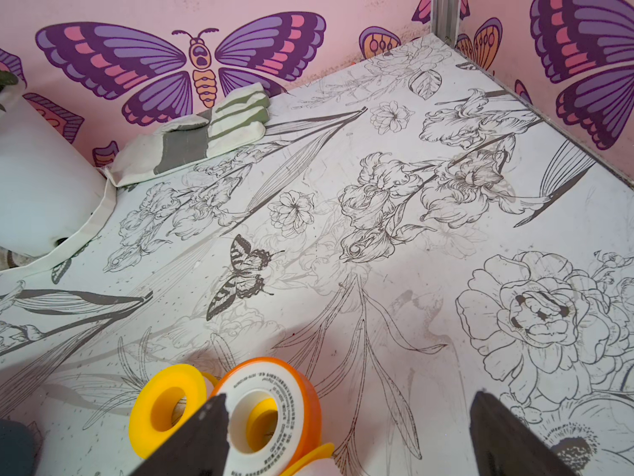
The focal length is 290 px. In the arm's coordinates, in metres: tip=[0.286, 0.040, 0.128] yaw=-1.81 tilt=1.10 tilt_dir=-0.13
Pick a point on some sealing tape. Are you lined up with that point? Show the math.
Sealing tape: pixel (180, 382)
Where the gripper would land if it went straight down: (388, 441)
Error right in the picture ≈ -0.152 m
Error up in the picture ≈ 0.035 m
Picture right, in the arm's axes = (cos(yaw), sin(yaw)) = (cos(-1.81), sin(-1.81)) = (-0.237, -0.972)
Picture up, in the arm's axes = (-sin(yaw), cos(yaw)) = (0.972, -0.237)
Move = error right · picture right + error up · picture up = -0.152 · (-0.237, -0.972) + 0.035 · (0.972, -0.237) = (0.070, 0.139) m
Target = tip + move = (0.286, 0.040) + (0.070, 0.139) = (0.356, 0.179) m
Distance to move = √(0.070² + 0.139²) = 0.156 m
Lined up (within 0.02 m)? 0.156 ≥ 0.02, so no
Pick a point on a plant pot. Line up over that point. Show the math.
Plant pot: pixel (28, 187)
Where the gripper would land if it went straight down: (388, 441)
Error right in the picture ≈ -0.366 m
Error up in the picture ≈ 0.215 m
Picture right, in the arm's axes = (cos(yaw), sin(yaw)) = (cos(-1.81), sin(-1.81)) = (-0.237, -0.972)
Picture up, in the arm's axes = (-sin(yaw), cos(yaw)) = (0.972, -0.237)
Move = error right · picture right + error up · picture up = -0.366 · (-0.237, -0.972) + 0.215 · (0.972, -0.237) = (0.296, 0.305) m
Target = tip + move = (0.286, 0.040) + (0.296, 0.305) = (0.582, 0.345) m
Distance to move = √(0.296² + 0.305²) = 0.425 m
Lined up before moving (within 0.02 m)? 0.425 ≥ 0.02, so no
